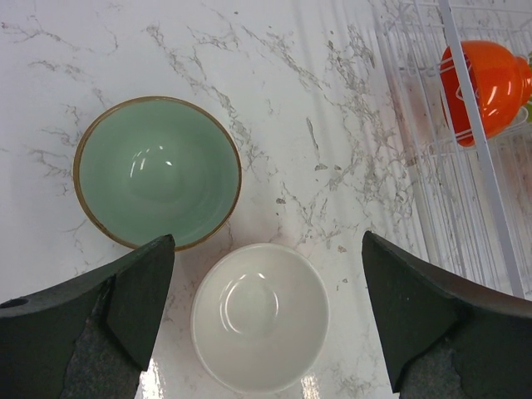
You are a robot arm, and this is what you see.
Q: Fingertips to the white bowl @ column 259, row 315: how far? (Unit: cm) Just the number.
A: 17.6
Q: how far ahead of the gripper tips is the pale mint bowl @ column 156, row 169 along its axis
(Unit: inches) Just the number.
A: 4.7
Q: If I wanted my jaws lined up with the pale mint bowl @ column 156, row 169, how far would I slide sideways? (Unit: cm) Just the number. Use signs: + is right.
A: -9.6
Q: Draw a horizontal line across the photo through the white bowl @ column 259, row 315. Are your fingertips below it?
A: no
